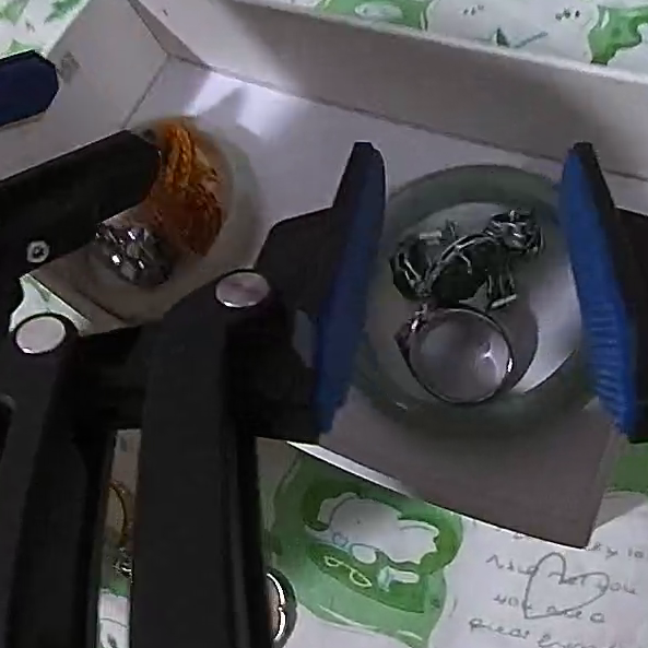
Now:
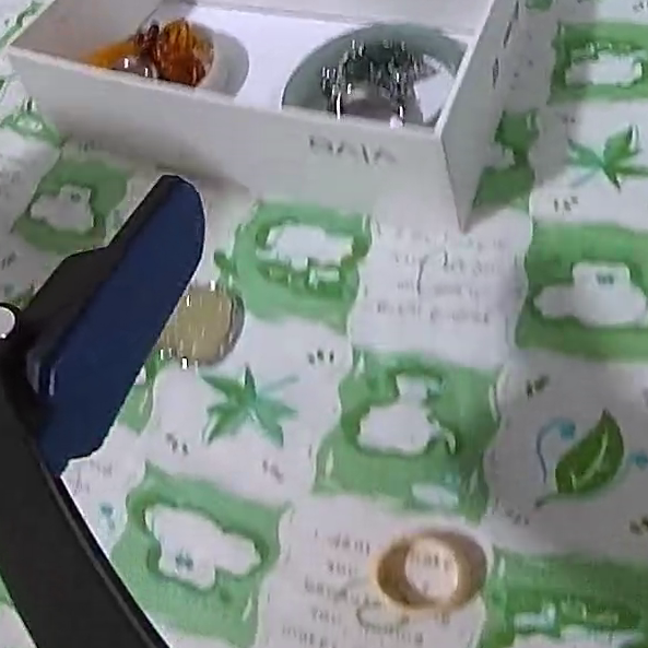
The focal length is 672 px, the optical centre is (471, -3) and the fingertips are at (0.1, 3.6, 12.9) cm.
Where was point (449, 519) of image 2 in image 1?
out of view
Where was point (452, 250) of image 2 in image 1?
[572, 557]
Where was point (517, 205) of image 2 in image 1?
out of view
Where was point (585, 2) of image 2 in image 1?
out of view
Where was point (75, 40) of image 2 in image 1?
[46, 152]
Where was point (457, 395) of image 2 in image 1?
out of view
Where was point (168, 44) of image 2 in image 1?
[168, 169]
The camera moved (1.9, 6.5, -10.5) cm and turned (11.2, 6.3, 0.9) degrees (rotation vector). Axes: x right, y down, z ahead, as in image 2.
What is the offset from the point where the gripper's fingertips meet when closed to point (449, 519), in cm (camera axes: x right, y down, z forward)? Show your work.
In image 1: out of view, so can't triangulate
Depth ≈ 12.2 cm
Right of the camera ≈ -0.5 cm
Down from the camera ≈ 12.2 cm
From the fingertips = (right, down, depth) - fingertips = (-0.5, 12.2, 12.2) - (0.1, 3.6, 12.9) = (-0.6, 8.6, -0.7) cm
If I closed now, would that point be between the fingertips? no
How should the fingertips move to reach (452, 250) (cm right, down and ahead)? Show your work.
In image 1: (572, 557)
Lens distortion: too large to triangulate
Depth ≈ 18.7 cm
Right of the camera ≈ -0.5 cm
Down from the camera ≈ 7.4 cm
From the fingertips = (right, down, depth) - fingertips = (-0.5, 7.4, 18.7) - (0.1, 3.6, 12.9) = (-0.6, 3.8, 5.8) cm
If I closed now, would that point be between the fingertips? no
